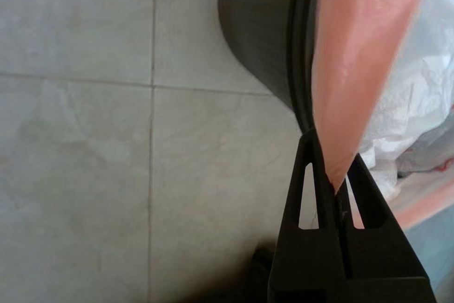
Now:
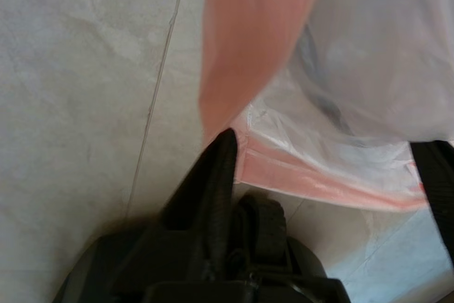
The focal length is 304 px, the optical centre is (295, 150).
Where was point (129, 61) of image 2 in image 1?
[121, 164]
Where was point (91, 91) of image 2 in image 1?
[91, 202]
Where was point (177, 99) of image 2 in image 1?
[171, 183]
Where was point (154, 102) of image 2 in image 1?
[151, 192]
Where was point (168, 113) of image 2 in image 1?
[166, 198]
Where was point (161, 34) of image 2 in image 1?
[144, 131]
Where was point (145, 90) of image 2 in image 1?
[141, 184]
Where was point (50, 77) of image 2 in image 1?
[50, 203]
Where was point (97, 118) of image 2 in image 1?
[101, 226]
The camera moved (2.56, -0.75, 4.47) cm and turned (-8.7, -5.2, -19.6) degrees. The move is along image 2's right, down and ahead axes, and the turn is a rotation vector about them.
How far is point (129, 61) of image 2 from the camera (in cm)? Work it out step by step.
Same point in image 1: (121, 164)
Lens distortion: small
Without the rotation = (121, 164) rotated by (8.7, 5.2, 19.6) degrees = (166, 66)
Parallax in x = 166 - 129 = 37 px
Pixels from centre = 166 - 295 = -129 px
Depth = (focal length * move right - pixels from centre * move ahead) / parallax = (304 * 2.56 - (-129) * 4.47) / 37 = (778.24 - (-576.63)) / 37 = 1354.87 / 37 = 36.6 cm
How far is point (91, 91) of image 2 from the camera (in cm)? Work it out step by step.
Same point in image 1: (91, 202)
Lens distortion: small
Without the rotation = (91, 202) rotated by (8.7, 5.2, 19.6) degrees = (130, 92)
Parallax in x = 130 - 91 = 39 px
Pixels from centre = 130 - 295 = -165 px
Depth = (focal length * move right - pixels from centre * move ahead) / parallax = (304 * 2.56 - (-165) * 4.47) / 39 = (778.24 - (-737.55)) / 39 = 1515.79 / 39 = 38.9 cm
